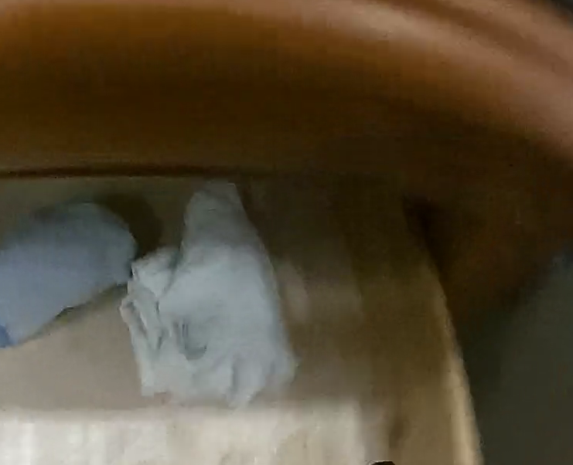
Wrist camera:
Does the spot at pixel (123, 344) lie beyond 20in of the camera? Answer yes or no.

No.

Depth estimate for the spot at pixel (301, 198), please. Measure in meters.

0.330m.

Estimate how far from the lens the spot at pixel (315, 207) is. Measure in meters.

0.330m.

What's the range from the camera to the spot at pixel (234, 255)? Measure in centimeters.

23.8cm.

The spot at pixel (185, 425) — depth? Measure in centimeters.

22.3cm.

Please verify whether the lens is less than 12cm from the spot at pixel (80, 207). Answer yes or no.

No.

